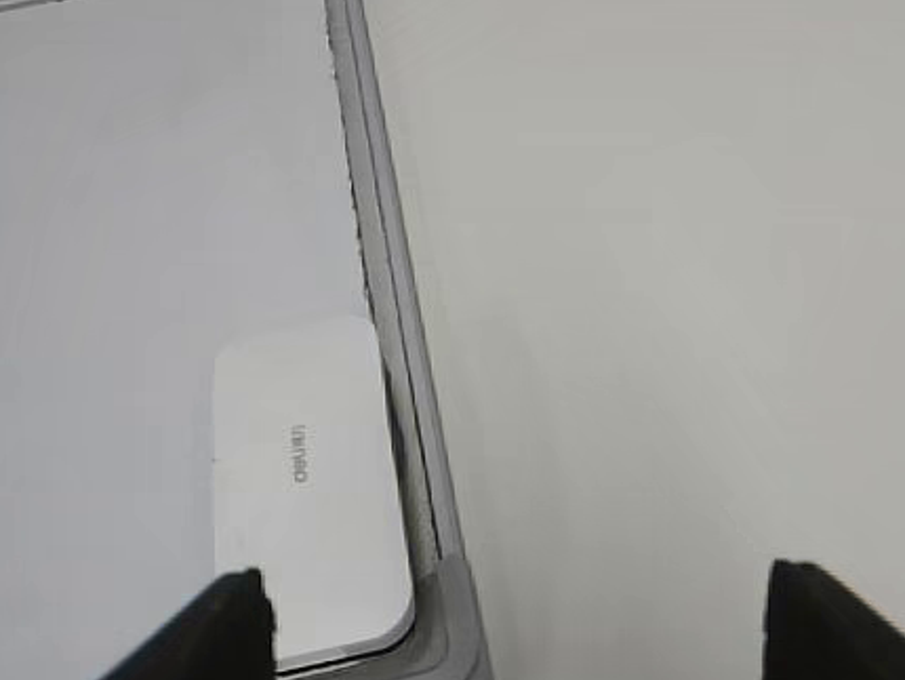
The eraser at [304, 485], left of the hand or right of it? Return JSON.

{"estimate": "left"}

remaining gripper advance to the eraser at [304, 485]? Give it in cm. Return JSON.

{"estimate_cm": 22.4}

